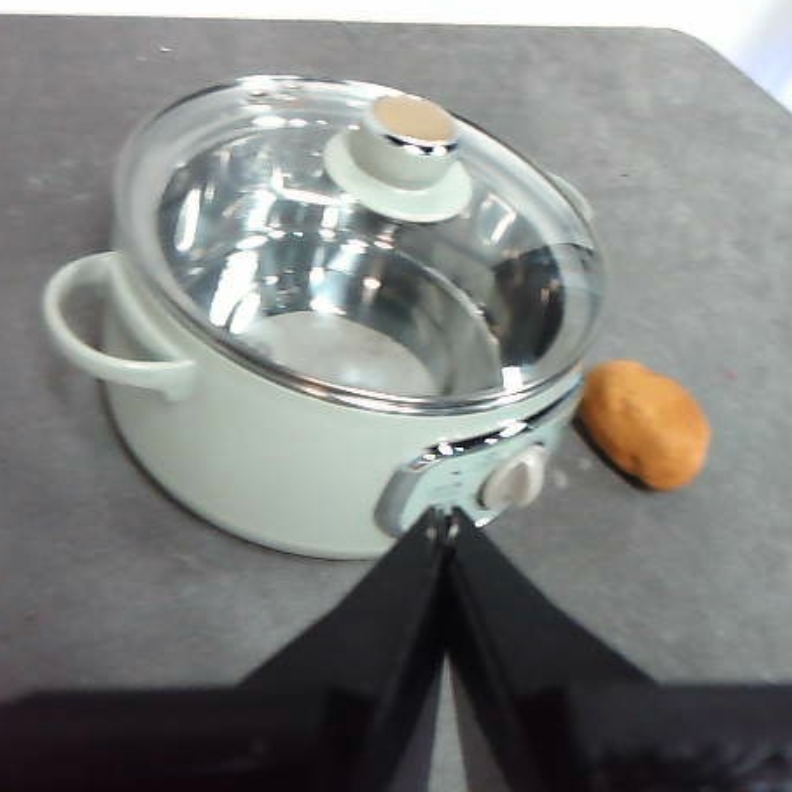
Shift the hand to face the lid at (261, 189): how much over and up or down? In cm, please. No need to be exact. The move is 10 cm to the left and 1 cm up.
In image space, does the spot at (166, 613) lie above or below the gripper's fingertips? In the image, the spot at (166, 613) is below the gripper's fingertips.
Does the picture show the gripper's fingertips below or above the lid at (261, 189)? The gripper's fingertips appear below the lid at (261, 189) in the picture.
